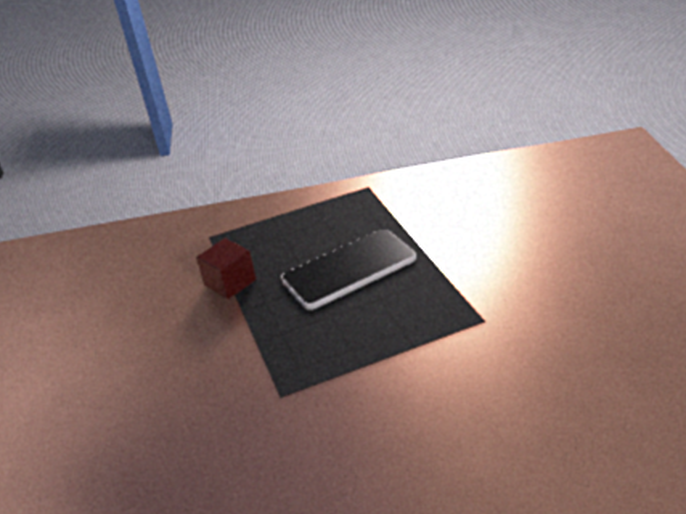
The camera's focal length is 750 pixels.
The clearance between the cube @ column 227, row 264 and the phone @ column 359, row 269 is 3 centimetres.
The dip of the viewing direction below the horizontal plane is 37°.
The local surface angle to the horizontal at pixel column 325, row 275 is 0°.
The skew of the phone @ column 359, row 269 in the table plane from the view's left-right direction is 31°.
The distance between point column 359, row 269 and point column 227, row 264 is 16 centimetres.
